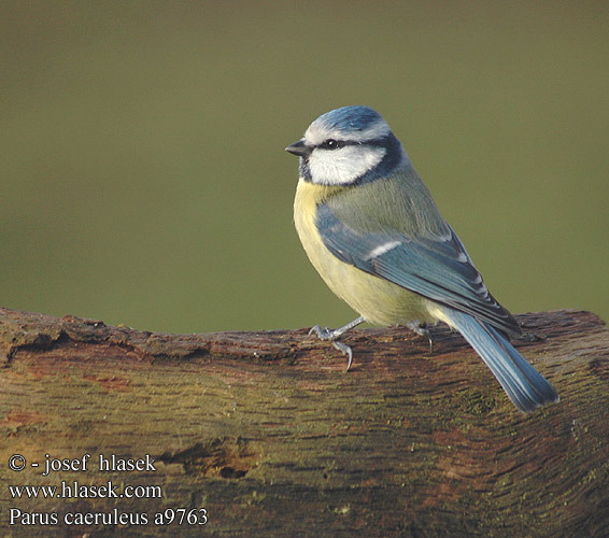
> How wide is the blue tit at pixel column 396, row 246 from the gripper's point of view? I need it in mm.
About 52 mm.
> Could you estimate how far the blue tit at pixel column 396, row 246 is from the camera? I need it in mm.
Approximately 331 mm.
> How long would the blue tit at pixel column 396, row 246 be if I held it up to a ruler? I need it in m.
Probably 0.108 m.
